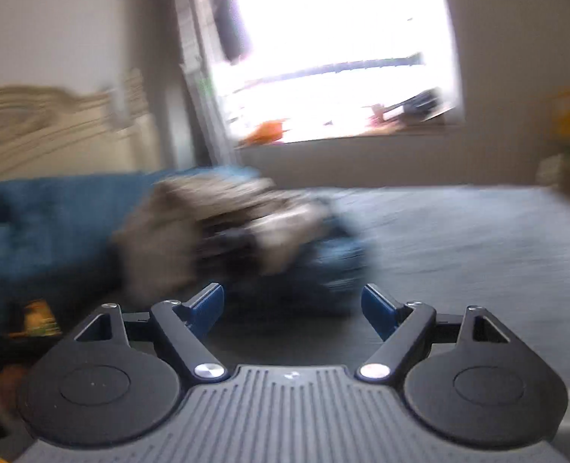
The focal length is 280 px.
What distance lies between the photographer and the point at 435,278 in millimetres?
506

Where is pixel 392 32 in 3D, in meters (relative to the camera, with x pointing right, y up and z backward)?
(0.883, 1.658, -1.792)

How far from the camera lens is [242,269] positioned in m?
0.463

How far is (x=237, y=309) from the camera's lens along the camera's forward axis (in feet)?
1.516

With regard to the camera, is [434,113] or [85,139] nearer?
[85,139]

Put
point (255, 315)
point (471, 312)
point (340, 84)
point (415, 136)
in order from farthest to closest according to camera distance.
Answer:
point (340, 84) → point (415, 136) → point (255, 315) → point (471, 312)

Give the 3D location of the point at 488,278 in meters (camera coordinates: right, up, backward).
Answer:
(0.413, -0.095, -0.457)

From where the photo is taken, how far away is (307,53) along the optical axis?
2.049 metres

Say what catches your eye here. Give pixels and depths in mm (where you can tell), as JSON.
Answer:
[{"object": "cream headboard", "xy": [61, 121], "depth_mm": 951}, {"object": "bright window", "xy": [336, 64]}]

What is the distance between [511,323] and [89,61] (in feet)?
6.560

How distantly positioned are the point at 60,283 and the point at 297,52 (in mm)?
2346

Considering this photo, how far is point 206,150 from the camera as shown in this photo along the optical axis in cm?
205.1

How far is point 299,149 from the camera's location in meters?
1.885

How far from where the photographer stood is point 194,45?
1.716m

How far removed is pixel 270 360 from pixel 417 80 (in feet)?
7.701

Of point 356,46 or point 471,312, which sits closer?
point 471,312

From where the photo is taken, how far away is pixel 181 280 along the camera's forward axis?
54.3cm

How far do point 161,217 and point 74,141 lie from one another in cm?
92.6
